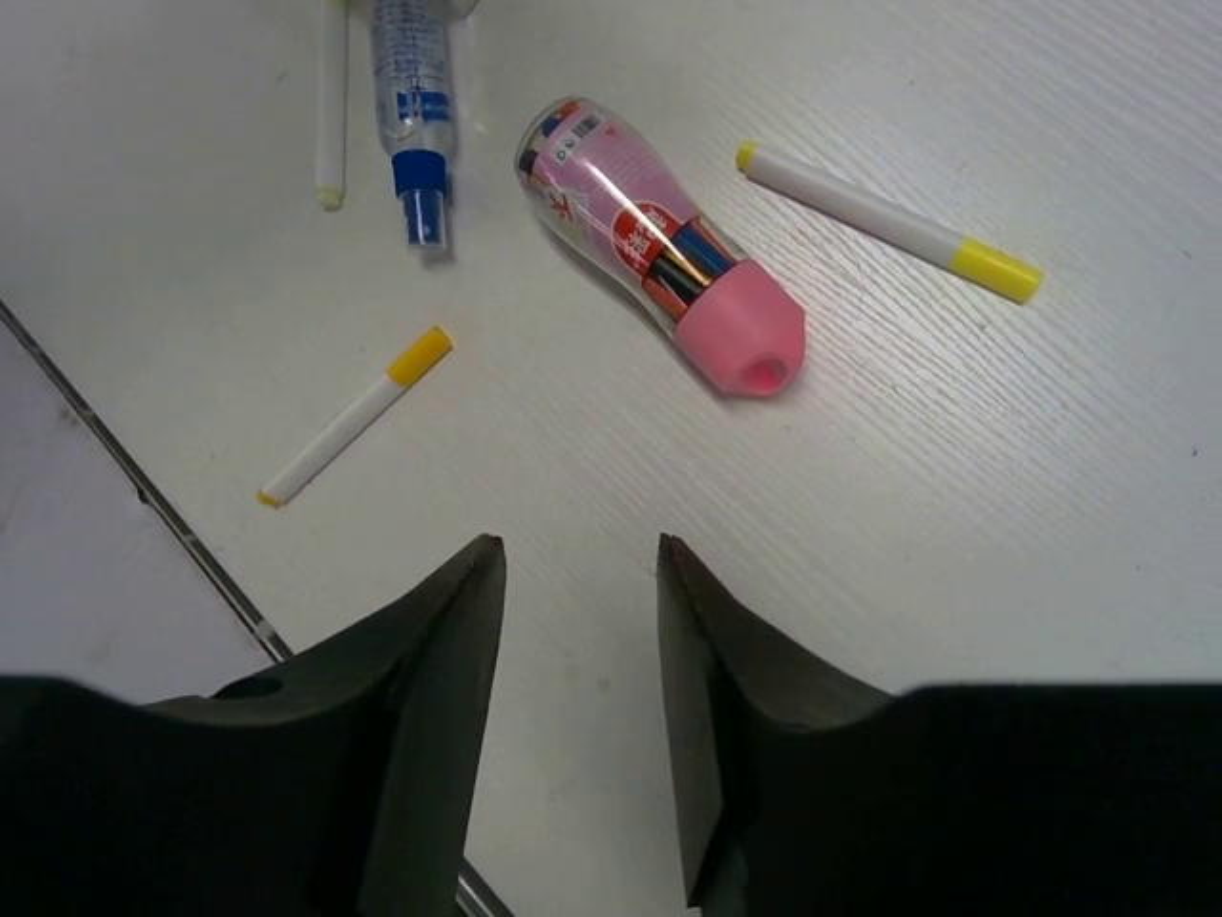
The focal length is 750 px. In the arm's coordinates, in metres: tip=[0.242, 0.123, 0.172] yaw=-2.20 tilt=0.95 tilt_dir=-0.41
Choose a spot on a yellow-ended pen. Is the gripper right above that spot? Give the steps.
Yellow-ended pen: at (812, 186)
Where the gripper would land: (708, 524)
Gap right in the image ≈ 0.041 m
Gap up in the image ≈ 0.130 m
Image right, in the arm's axes = (cos(yaw), sin(yaw)) = (cos(-2.20), sin(-2.20)) = (-0.589, -0.808)
Image up, in the arm's axes = (-sin(yaw), cos(yaw)) = (0.808, -0.589)
Move = gap right * image right + gap up * image up = 0.041 * (-0.589, -0.808) + 0.130 * (0.808, -0.589) = (0.081, -0.110) m
Target = tip + move = (0.242, 0.123) + (0.081, -0.110) = (0.323, 0.013) m
Length of the move = sqrt(0.081^2 + (-0.110)^2) = 0.137 m
Lined up (within 0.02 m)? 0.137 >= 0.02, so no
